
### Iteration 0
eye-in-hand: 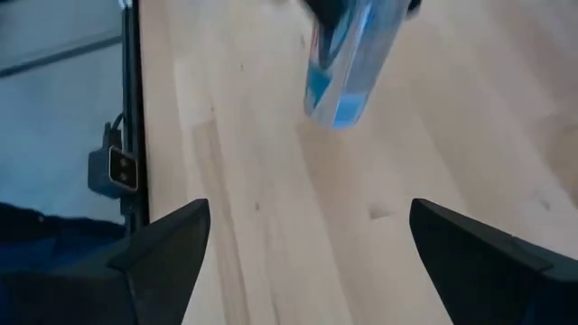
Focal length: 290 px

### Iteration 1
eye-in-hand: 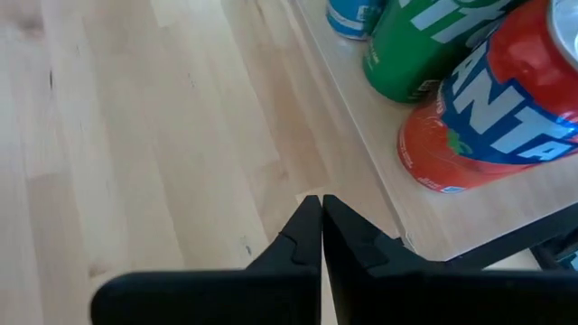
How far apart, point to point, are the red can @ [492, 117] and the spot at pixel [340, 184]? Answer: around 238 mm
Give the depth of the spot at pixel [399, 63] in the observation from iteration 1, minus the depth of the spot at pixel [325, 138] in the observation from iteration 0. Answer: -147 mm
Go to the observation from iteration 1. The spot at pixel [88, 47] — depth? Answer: around 386 mm
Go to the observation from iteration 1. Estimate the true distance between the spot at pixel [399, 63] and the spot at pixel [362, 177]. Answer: around 191 mm
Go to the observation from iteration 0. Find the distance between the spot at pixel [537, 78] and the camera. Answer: around 326 mm
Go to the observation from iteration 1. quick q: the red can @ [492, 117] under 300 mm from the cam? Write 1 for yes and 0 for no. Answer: 1
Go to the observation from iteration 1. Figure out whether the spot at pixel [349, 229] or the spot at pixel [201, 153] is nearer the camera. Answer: the spot at pixel [349, 229]
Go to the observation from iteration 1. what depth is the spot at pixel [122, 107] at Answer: around 365 mm
